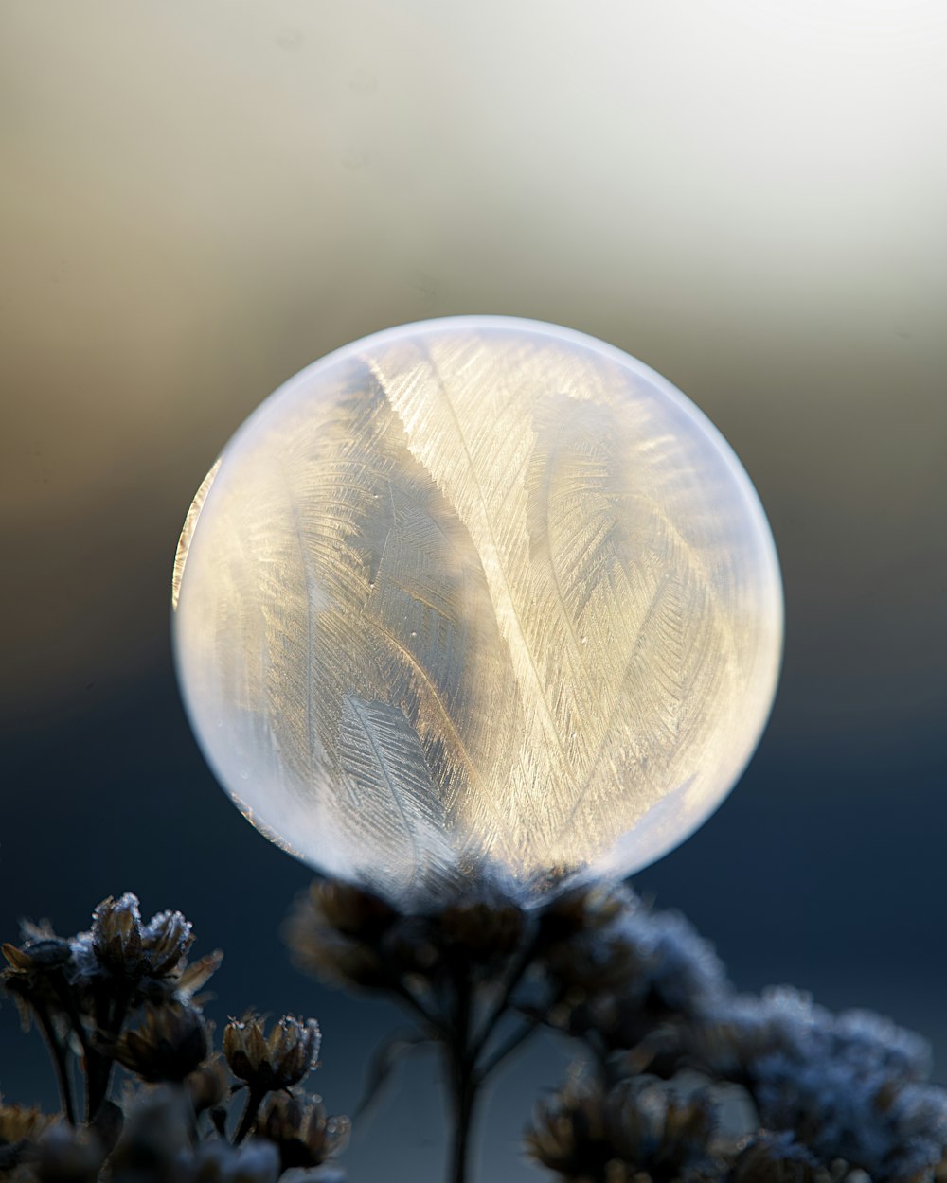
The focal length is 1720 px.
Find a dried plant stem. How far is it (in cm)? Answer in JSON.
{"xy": [57, 1060], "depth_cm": 9.4}
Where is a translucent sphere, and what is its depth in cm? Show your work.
Pixel: (477, 610)
Edges: (174, 610), (780, 610)
Size in the image = 780 − 174 = 606 px
True size ≈ 3.1 cm
Distance from the camera = focal length × true size / size in the image = 1720 × 3.1 / 606 = 8.8 cm
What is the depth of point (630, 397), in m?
0.09
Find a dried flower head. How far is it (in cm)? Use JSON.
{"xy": [342, 936], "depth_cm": 11.0}
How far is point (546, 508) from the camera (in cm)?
8.7
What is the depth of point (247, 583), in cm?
8.9
